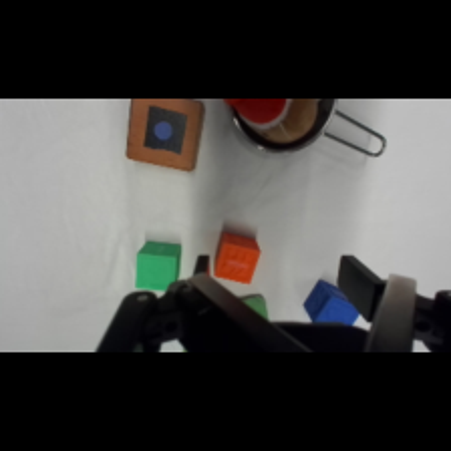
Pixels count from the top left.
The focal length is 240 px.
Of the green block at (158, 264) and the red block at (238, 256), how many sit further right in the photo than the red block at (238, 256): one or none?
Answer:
None
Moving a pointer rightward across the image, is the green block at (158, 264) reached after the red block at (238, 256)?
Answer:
No
